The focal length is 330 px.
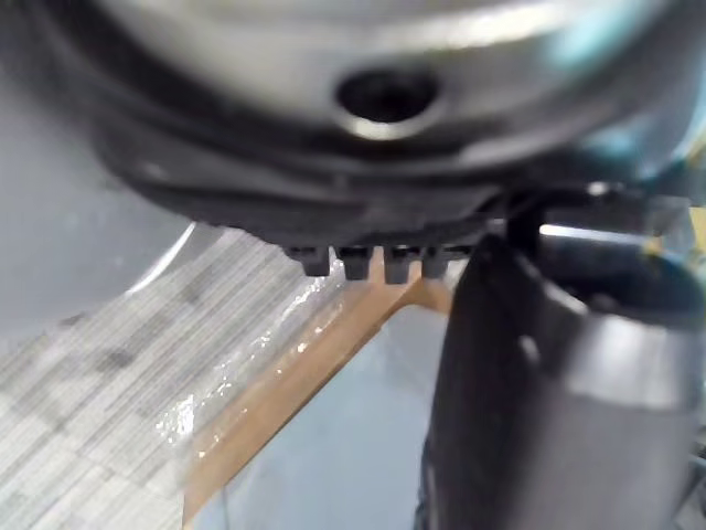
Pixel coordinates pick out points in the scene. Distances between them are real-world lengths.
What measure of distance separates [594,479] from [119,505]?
0.99 m

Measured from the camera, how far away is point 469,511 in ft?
0.20

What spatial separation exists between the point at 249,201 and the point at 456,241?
0.146 feet

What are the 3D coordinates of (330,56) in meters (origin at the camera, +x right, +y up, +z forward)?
(-0.005, 0.029, 0.042)

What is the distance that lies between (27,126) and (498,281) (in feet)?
0.45

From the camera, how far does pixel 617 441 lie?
1.61 inches

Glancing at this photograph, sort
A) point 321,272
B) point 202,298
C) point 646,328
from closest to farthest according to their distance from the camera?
1. point 646,328
2. point 321,272
3. point 202,298

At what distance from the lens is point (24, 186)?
0.12 meters

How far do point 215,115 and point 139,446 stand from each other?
0.87 meters

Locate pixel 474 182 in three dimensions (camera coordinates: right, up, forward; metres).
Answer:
(0.016, 0.015, 0.051)

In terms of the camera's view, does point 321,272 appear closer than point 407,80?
No

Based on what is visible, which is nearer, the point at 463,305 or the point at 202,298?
the point at 463,305

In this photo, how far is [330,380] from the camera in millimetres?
500

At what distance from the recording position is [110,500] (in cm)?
70.4

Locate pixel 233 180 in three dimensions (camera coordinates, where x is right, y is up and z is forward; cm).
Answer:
(-2.3, 1.7, 5.5)

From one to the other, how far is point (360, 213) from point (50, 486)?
0.96m

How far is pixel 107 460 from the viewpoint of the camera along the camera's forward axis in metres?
0.67

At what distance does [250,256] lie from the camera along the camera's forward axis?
2.145 ft

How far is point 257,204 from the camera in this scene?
6.1 cm

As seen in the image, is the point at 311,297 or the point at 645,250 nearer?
the point at 645,250

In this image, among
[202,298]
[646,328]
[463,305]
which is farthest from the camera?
[202,298]

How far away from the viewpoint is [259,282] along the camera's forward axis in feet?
2.22

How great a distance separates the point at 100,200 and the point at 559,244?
7.60 inches
